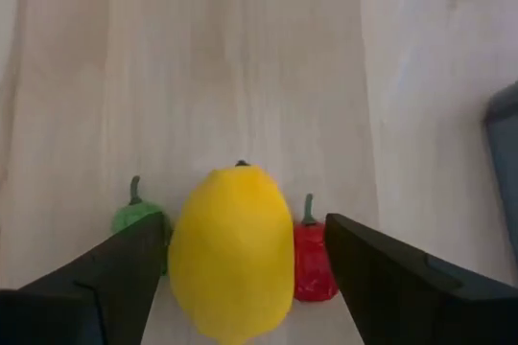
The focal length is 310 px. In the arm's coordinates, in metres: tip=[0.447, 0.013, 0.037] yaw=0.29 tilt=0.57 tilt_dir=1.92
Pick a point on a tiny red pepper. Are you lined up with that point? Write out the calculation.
Tiny red pepper: at (314, 258)
Spot straight below the gripper: (247, 227)
Gap right in the picture ≈ 0.027 m
Gap up in the picture ≈ -0.011 m
Picture right, in the arm's axes = (cos(yaw), sin(yaw)) = (cos(0.29), sin(0.29)) = (0.958, 0.286)
Picture up, in the arm's axes = (-sin(yaw), cos(yaw)) = (-0.286, 0.958)
Move = gap right · picture right + gap up · picture up = 0.027 · (0.958, 0.286) + (-0.011) · (-0.286, 0.958) = (0.029, -0.003) m
New position = tip + move = (0.447, 0.013) + (0.029, -0.003) = (0.476, 0.010) m
Distance to move = √(0.029² + (-0.003)²) = 0.029 m
Lined up (within 0.02 m)? 0.029 ≥ 0.02, so no
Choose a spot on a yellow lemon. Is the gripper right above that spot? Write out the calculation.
Yellow lemon: at (231, 251)
Spot straight below the gripper: (247, 227)
Gap right in the picture ≈ -0.005 m
Gap up in the picture ≈ -0.008 m
Picture right, in the arm's axes = (cos(yaw), sin(yaw)) = (cos(0.29), sin(0.29)) = (0.958, 0.286)
Picture up, in the arm's axes = (-sin(yaw), cos(yaw)) = (-0.286, 0.958)
Move = gap right · picture right + gap up · picture up = -0.005 · (0.958, 0.286) + (-0.008) · (-0.286, 0.958) = (-0.003, -0.009) m
New position = tip + move = (0.447, 0.013) + (-0.003, -0.009) = (0.444, 0.004) m
Distance to move = √((-0.003)² + (-0.009)²) = 0.009 m
Lined up (within 0.02 m)? 0.009 < 0.02, so yes
